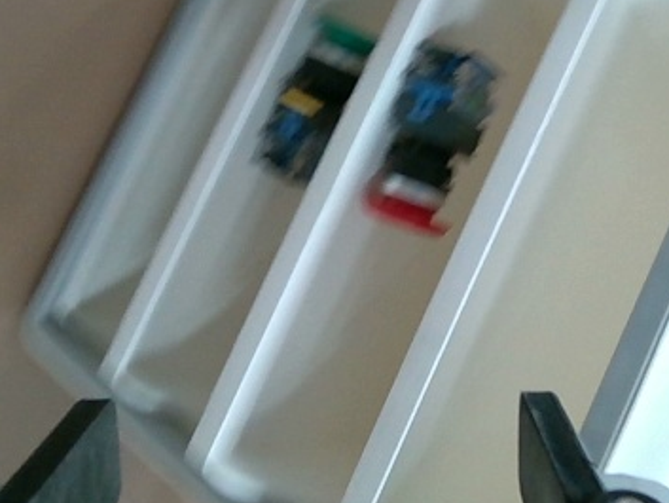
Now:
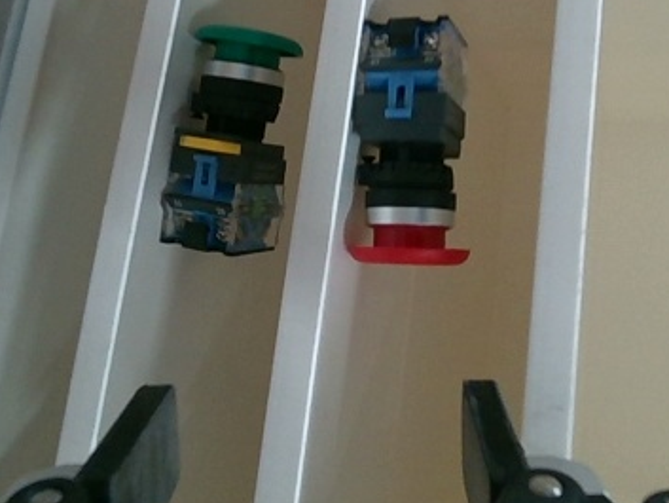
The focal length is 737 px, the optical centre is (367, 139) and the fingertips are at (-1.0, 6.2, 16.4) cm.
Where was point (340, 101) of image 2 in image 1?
[376, 98]
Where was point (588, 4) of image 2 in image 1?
[555, 77]
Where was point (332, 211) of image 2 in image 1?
[339, 176]
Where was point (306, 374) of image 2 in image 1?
[291, 278]
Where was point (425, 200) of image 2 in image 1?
[422, 186]
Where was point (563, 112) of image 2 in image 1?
[511, 149]
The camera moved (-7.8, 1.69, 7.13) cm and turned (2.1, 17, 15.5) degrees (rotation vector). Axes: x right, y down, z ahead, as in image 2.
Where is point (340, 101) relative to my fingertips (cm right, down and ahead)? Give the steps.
In image 1: (376, 98)
Lens distortion: small
Corrected for the turn = (376, 98) rotated by (-2.1, -17, -15.5) degrees = (146, 153)
Shift in x = 146 - 340 = -194 px
Pixels from centre = 146 - 367 = -221 px
Depth = (focal length * move right - pixels from centre * move ahead) / shift = (737 * (-7.8) - (-221) * 7.13) / (-194) = (-5748.6 - (-1575.73)) / (-194) = -4172.87 / (-194) = 21.5 cm
Right of the camera = (x - centre x) * depth / focal length = (340 - 367) * 21.5 / 737 = -0.8 cm
Down from the camera = (y - centre y) * depth / focal length = (101 - 139) * 21.5 / 737 = -1.1 cm
Offset = (right, down, depth) - fingertips = (-0.8, -1.1, 21.5) - (-1.0, 6.2, 16.4) = (0.2, -7.3, 5.1) cm
Is that point where the fingertips would close? no
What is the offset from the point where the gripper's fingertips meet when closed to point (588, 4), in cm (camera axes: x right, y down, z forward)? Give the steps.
In image 1: (555, 77)
Lens distortion: small
Corrected for the turn = (555, 77) rotated by (-2.1, -17, -15.5) degrees = (316, 88)
Shift in x = 316 - 588 = -272 px
Pixels from centre = 316 - 367 = -51 px
Depth = (focal length * move right - pixels from centre * move ahead) / shift = (737 * (-7.8) - (-51) * 7.13) / (-272) = (-5748.6 - (-363.63)) / (-272) = -5384.97 / (-272) = 19.8 cm
Right of the camera = (x - centre x) * depth / focal length = (588 - 367) * 19.8 / 737 = 5.9 cm
Down from the camera = (y - centre y) * depth / focal length = (4 - 139) * 19.8 / 737 = -3.6 cm
Offset = (right, down, depth) - fingertips = (5.9, -3.6, 19.8) - (-1.0, 6.2, 16.4) = (6.9, -9.8, 3.4) cm
Is that point where the fingertips would close? no
